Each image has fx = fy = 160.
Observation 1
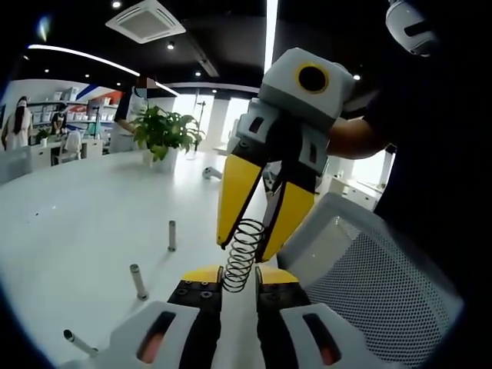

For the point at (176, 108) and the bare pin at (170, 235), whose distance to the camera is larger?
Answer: The point at (176, 108).
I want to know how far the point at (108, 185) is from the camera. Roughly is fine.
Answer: Approx. 0.43 meters.
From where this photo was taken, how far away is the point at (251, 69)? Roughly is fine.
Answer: Approx. 3.44 meters.
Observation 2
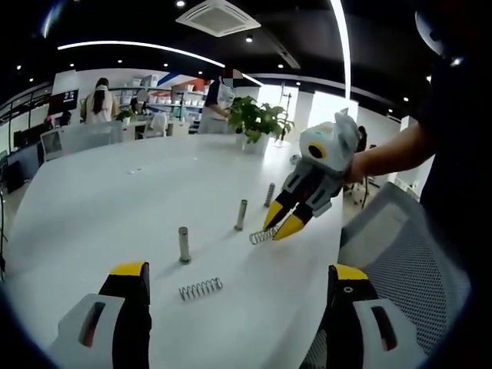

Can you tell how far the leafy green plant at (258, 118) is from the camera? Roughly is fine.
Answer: Approx. 0.82 meters.
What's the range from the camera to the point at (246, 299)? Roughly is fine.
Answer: Approx. 0.16 meters.
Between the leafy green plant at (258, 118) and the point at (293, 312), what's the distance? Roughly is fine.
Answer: Approx. 0.86 meters.
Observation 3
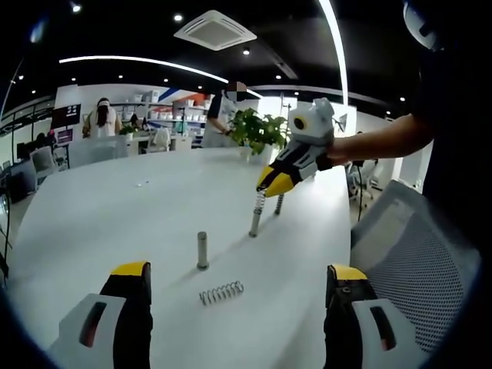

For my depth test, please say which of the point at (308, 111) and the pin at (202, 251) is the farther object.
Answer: The point at (308, 111).
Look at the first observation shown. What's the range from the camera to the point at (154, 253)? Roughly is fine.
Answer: Approx. 0.24 meters.
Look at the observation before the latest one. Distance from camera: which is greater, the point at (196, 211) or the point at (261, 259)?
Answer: The point at (196, 211).
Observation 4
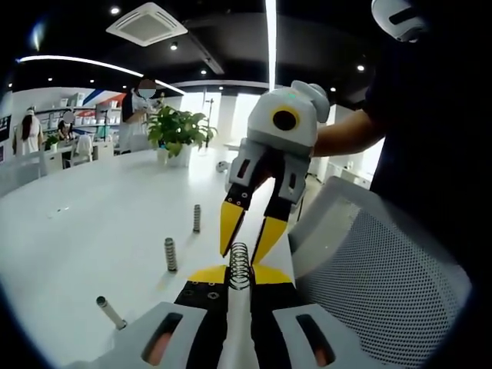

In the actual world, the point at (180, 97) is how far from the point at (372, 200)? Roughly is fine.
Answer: Approx. 5.73 meters.
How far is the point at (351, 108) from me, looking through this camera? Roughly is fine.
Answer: Approx. 4.00 meters.
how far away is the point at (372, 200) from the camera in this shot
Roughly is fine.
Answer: Approx. 0.20 meters.
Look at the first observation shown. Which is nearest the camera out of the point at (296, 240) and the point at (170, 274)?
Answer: The point at (170, 274).
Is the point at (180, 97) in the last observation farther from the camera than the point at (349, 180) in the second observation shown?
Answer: Yes.
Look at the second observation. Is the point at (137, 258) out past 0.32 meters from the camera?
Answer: No.
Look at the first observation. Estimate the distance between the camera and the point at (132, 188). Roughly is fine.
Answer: Approx. 0.46 meters.
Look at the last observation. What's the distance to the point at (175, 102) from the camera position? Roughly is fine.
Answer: Approx. 4.52 meters.
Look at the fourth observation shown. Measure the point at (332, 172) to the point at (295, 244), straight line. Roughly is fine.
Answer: Approx. 4.47 meters.
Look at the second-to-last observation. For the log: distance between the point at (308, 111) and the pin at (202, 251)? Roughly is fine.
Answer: Approx. 0.26 meters.
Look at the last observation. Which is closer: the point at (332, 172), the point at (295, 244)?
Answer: The point at (295, 244).
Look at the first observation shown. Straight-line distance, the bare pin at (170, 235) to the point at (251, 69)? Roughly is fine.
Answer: Approx. 4.58 meters.
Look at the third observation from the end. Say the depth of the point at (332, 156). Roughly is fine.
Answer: Approx. 0.18 meters.
